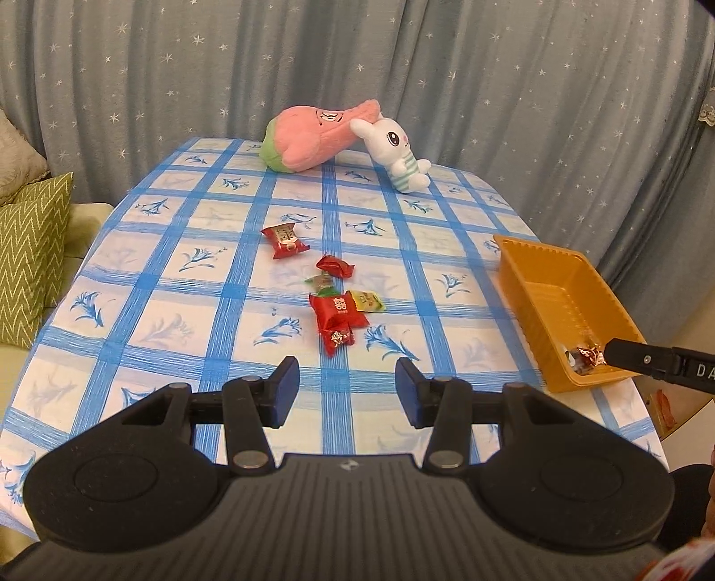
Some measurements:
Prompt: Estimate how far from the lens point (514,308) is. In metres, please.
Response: It's about 0.434 metres away.

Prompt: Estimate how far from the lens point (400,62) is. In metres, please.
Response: It's about 0.686 metres away.

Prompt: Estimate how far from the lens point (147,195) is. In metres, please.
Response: It's about 0.495 metres away.

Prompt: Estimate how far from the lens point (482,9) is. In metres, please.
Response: It's about 0.606 metres away.

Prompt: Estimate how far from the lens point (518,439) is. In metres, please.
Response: It's about 0.062 metres away.

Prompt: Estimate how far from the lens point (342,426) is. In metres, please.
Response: It's about 0.278 metres away.

